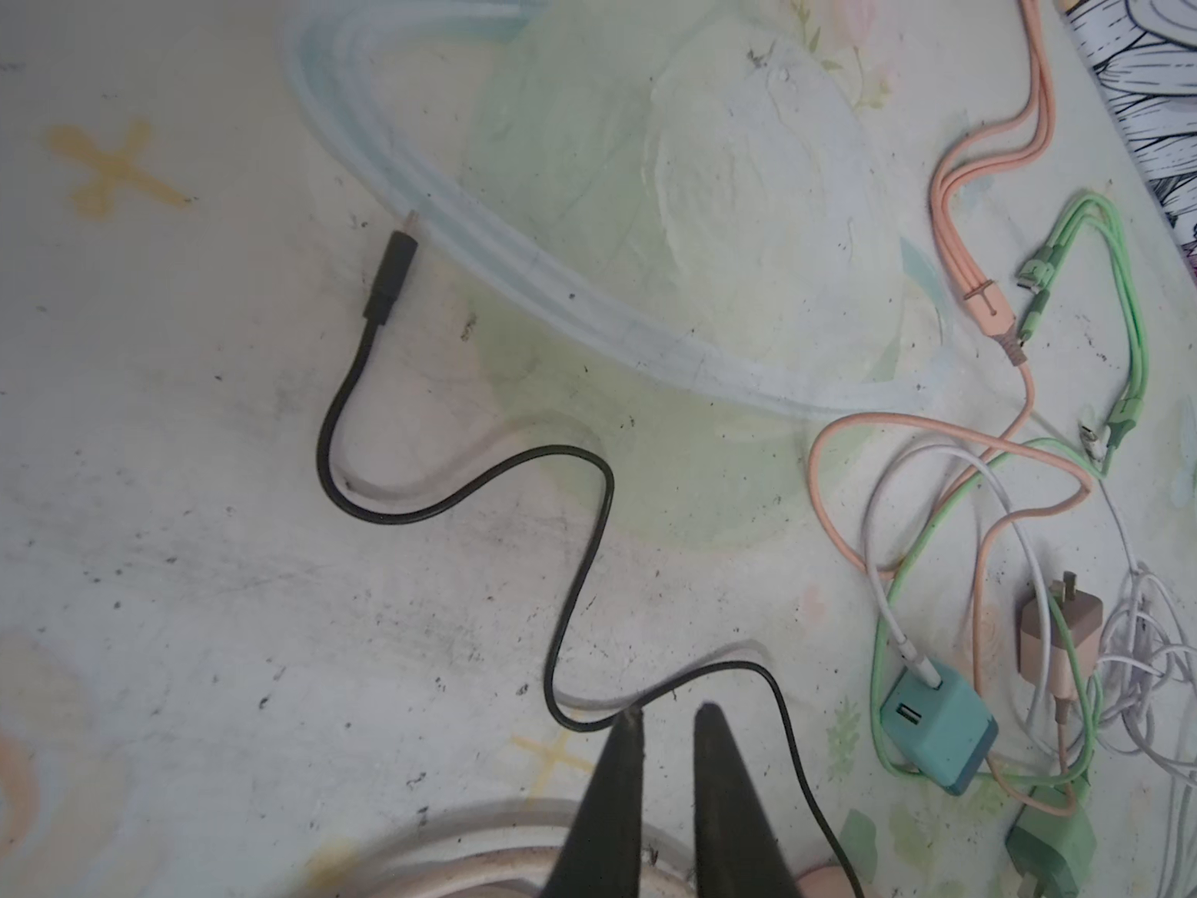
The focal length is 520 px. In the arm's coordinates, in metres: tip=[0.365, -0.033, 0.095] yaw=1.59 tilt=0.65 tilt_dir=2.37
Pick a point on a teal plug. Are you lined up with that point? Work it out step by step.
Teal plug: at (1052, 843)
Spot straight below the gripper: (542, 606)
Gap right in the picture ~ 0.290 m
Gap up in the picture ~ -0.172 m
Picture right, in the arm's axes = (cos(yaw), sin(yaw)) = (cos(1.59), sin(1.59)) = (-0.019, 1.000)
Picture up, in the arm's axes = (-sin(yaw), cos(yaw)) = (-1.000, -0.019)
Move = gap right * picture right + gap up * picture up = 0.290 * (-0.019, 1.000) + (-0.172) * (-1.000, -0.019) = (0.166, 0.293) m
Target = tip + move = (0.365, -0.033) + (0.166, 0.293) = (0.531, 0.260) m
Length of the move = sqrt(0.166**2 + 0.293**2) = 0.337 m
Lined up (within 0.02 m)? 0.337 >= 0.02, so no
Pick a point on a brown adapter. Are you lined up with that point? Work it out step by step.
Brown adapter: at (1082, 610)
Spot straight below the gripper: (542, 606)
Gap right in the picture ~ 0.298 m
Gap up in the picture ~ -0.043 m
Picture right, in the arm's axes = (cos(yaw), sin(yaw)) = (cos(1.59), sin(1.59)) = (-0.019, 1.000)
Picture up, in the arm's axes = (-sin(yaw), cos(yaw)) = (-1.000, -0.019)
Move = gap right * picture right + gap up * picture up = 0.298 * (-0.019, 1.000) + (-0.043) * (-1.000, -0.019) = (0.037, 0.299) m
Target = tip + move = (0.365, -0.033) + (0.037, 0.299) = (0.402, 0.266) m
Length of the move = sqrt(0.037**2 + 0.299**2) = 0.301 m
Lined up (within 0.02 m)? 0.301 >= 0.02, so no
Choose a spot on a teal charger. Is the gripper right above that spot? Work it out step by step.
Teal charger: at (939, 725)
Spot straight below the gripper: (542, 606)
Gap right in the picture ~ 0.171 m
Gap up in the picture ~ -0.071 m
Picture right, in the arm's axes = (cos(yaw), sin(yaw)) = (cos(1.59), sin(1.59)) = (-0.019, 1.000)
Picture up, in the arm's axes = (-sin(yaw), cos(yaw)) = (-1.000, -0.019)
Move = gap right * picture right + gap up * picture up = 0.171 * (-0.019, 1.000) + (-0.071) * (-1.000, -0.019) = (0.068, 0.172) m
Target = tip + move = (0.365, -0.033) + (0.068, 0.172) = (0.433, 0.139) m
Length of the move = sqrt(0.068**2 + 0.172**2) = 0.185 m
Lined up (within 0.02 m)? 0.185 >= 0.02, so no
